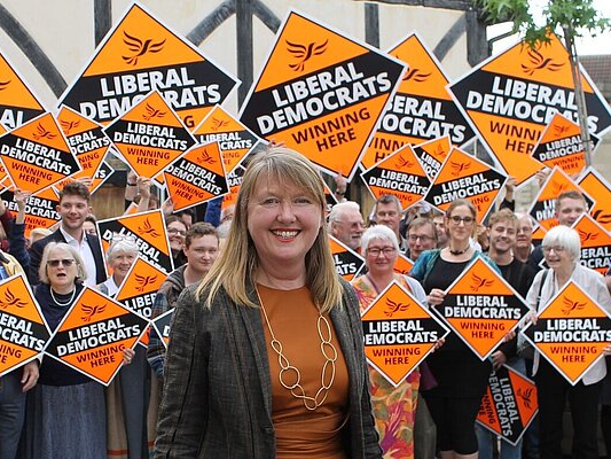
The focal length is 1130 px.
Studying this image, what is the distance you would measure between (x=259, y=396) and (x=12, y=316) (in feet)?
12.5

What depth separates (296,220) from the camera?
293 cm

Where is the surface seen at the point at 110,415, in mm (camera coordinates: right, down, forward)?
(-1188, 1136, 6897)

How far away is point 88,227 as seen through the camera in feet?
26.7

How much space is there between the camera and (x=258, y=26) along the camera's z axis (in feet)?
41.7

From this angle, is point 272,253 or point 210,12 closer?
point 272,253

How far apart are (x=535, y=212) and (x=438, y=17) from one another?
5675mm

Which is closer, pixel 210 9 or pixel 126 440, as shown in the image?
pixel 126 440

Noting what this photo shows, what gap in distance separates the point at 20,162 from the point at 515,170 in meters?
3.82

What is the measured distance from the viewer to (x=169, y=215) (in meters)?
8.39

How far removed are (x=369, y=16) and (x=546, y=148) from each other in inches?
199

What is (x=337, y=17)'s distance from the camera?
13392 mm

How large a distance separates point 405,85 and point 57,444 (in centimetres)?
408

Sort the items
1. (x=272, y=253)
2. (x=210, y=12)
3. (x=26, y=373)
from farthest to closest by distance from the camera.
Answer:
1. (x=210, y=12)
2. (x=26, y=373)
3. (x=272, y=253)

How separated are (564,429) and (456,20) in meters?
7.22

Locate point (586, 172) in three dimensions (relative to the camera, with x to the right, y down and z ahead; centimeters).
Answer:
(215, -43, 867)

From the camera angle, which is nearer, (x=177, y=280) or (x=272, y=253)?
(x=272, y=253)

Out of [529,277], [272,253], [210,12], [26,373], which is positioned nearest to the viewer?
[272,253]

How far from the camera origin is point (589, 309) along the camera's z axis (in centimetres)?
716

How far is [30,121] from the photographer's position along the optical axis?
25.4ft

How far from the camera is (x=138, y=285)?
6972 millimetres

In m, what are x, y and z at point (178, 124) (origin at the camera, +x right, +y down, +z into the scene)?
(-0.90, -0.74, 7.98)

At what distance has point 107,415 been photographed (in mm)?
6905
